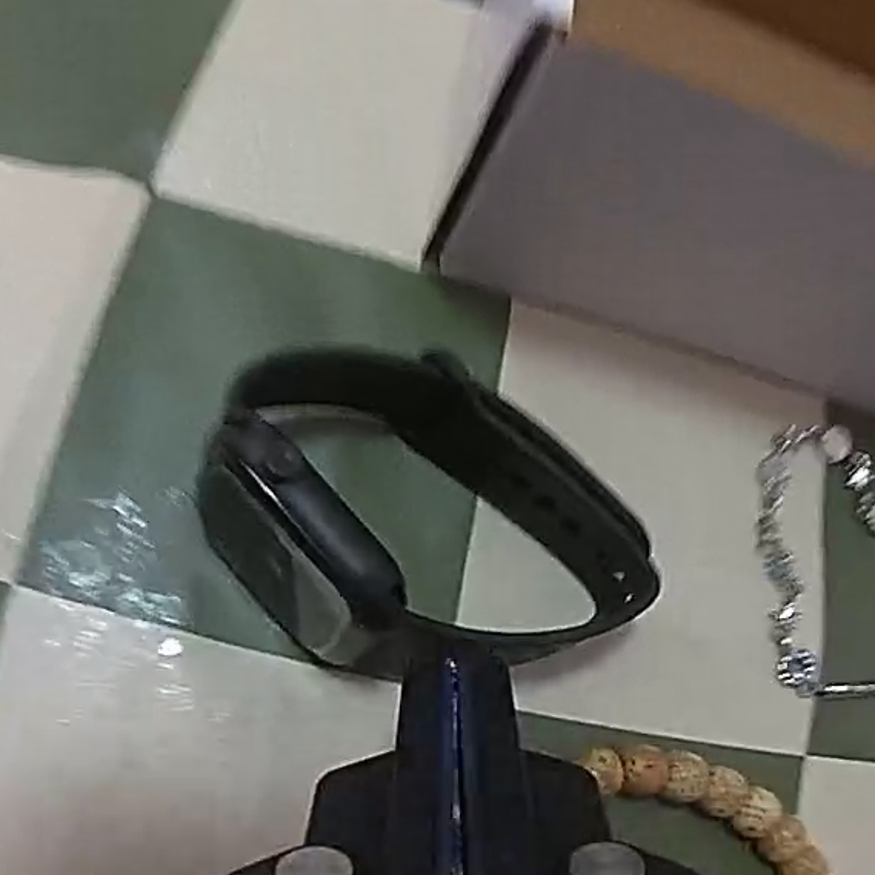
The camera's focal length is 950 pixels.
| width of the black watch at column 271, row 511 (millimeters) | 72 |
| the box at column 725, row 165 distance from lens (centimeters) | 14.5 |
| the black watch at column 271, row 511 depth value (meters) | 0.137 |
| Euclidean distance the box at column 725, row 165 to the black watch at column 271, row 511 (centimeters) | 9.0 |
